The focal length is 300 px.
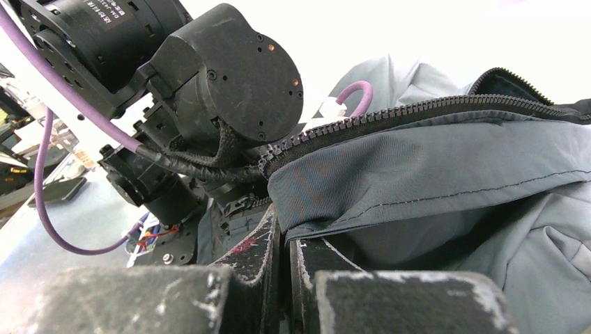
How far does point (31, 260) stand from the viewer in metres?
0.541

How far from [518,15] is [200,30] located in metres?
0.465

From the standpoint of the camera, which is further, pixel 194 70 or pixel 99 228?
pixel 99 228

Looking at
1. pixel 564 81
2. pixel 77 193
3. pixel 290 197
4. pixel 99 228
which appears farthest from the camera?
pixel 77 193

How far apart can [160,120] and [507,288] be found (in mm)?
240

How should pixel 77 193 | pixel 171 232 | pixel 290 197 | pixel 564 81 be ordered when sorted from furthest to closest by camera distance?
1. pixel 77 193
2. pixel 171 232
3. pixel 564 81
4. pixel 290 197

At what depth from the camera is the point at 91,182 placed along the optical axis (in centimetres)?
70.1

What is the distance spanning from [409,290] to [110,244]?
556mm

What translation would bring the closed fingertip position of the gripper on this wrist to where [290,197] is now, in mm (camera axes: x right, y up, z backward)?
(2, 10, 37)

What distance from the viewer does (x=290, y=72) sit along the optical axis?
20.8 cm

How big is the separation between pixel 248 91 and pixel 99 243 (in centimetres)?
45.5

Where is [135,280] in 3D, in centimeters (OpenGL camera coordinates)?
(-1.7, -1.2, -3.2)

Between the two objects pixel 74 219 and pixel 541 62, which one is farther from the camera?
pixel 74 219

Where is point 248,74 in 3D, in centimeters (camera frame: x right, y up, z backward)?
(-3.0, 6.1, -19.4)

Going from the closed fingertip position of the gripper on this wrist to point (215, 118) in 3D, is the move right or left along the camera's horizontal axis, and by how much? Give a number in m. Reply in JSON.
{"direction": "left", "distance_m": 0.046}

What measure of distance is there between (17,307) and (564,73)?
2.616 ft

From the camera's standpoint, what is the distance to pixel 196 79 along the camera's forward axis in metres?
0.183

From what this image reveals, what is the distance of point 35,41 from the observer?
6.92 inches

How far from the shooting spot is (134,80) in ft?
0.624

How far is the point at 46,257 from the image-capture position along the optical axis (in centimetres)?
52.8

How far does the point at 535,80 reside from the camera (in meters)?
0.358

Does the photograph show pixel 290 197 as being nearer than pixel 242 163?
Yes

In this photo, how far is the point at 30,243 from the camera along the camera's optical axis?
58.7cm

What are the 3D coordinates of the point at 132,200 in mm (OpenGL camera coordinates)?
(-202, -38, -369)

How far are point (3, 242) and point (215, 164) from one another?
2.418 feet

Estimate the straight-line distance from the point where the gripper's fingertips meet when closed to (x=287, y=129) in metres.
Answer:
0.075

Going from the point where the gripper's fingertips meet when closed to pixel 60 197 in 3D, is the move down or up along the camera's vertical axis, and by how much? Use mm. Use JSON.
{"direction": "down", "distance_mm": 45}
